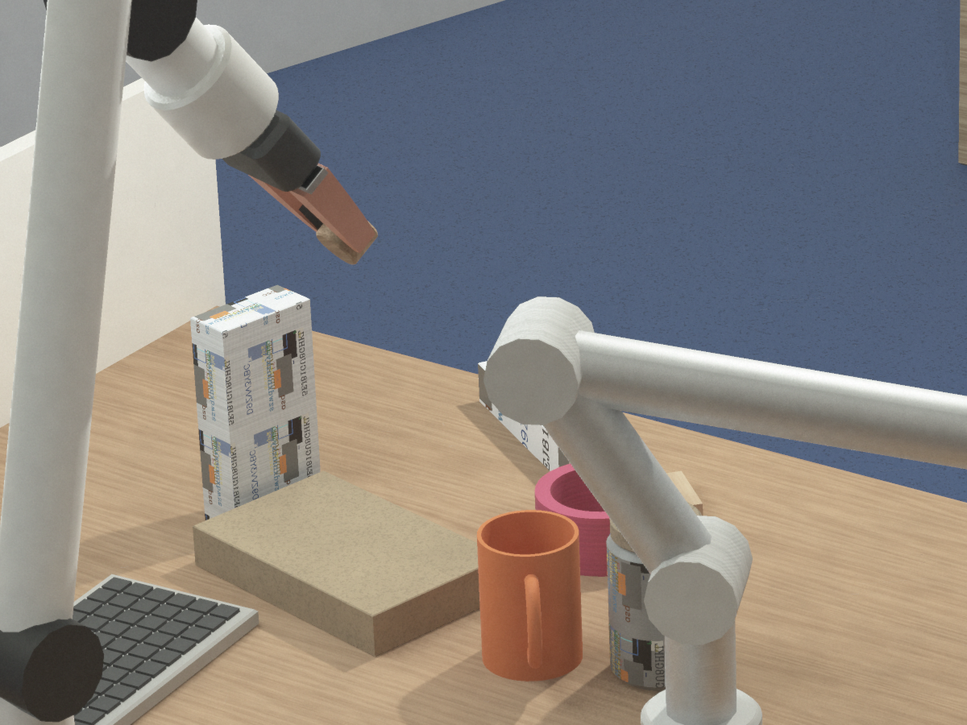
- the box near column 344, row 561 distance from viewpoint: 3.06 m
- the mug near column 529, row 595 range from camera: 2.90 m
- nearest to cam (point column 598, row 560|point column 10, row 126): point column 598, row 560
- dist the box near column 344, row 561 to point column 276, row 482: 0.14 m
- point column 369, row 544 / the mug near column 529, row 595 distance: 0.22 m
- point-to-point distance point column 870, row 594–point column 598, row 560: 0.20 m
